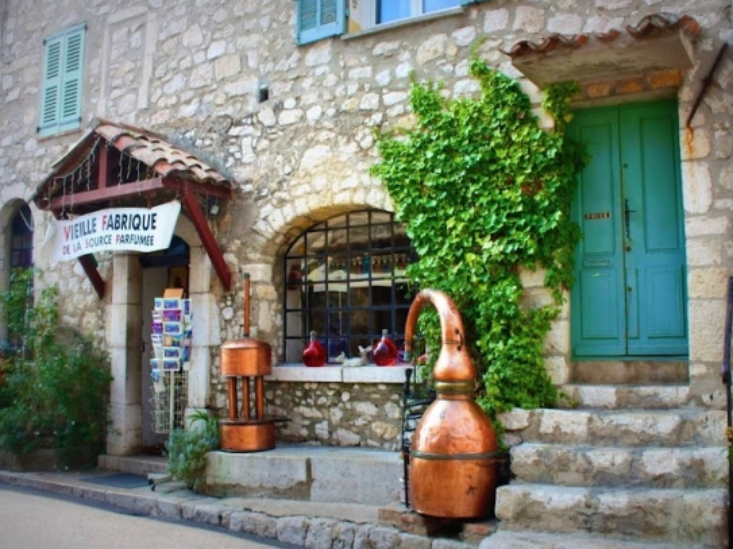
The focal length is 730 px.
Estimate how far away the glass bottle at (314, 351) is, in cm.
684.2
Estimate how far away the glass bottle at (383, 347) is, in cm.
649.6
